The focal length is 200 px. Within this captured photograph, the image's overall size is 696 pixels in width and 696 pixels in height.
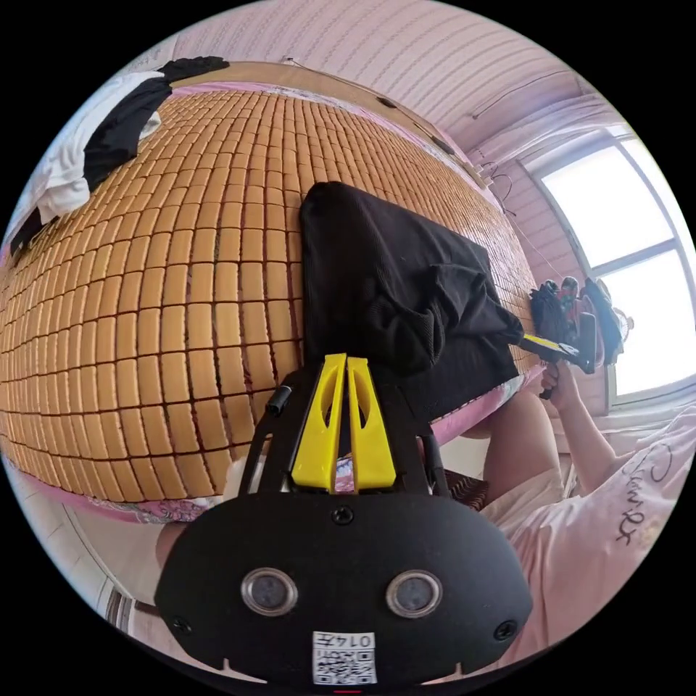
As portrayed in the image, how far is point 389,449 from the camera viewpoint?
7.0cm

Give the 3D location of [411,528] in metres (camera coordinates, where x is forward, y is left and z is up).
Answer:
(0.042, -0.016, -0.047)

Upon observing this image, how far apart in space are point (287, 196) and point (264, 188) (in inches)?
1.25

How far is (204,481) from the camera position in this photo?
12.4 centimetres

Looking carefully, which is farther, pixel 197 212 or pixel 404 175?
pixel 404 175

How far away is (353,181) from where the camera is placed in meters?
0.275

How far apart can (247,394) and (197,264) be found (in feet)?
0.432

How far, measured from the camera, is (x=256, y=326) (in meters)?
0.171

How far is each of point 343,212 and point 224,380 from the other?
0.707 ft

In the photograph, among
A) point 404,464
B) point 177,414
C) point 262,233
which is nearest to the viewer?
point 404,464

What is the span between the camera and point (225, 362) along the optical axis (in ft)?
0.502

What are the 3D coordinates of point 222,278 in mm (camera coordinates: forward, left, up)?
(159, 119, 71)

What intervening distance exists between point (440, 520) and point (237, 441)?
6.28 inches

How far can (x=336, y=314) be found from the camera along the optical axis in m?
0.196

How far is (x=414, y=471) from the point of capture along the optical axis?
61 mm

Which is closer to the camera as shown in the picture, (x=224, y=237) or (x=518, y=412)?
(x=224, y=237)

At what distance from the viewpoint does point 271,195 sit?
0.194 metres

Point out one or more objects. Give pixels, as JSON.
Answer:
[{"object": "bamboo mat", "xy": [167, 304]}, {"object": "black long sleeve", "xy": [391, 290]}]
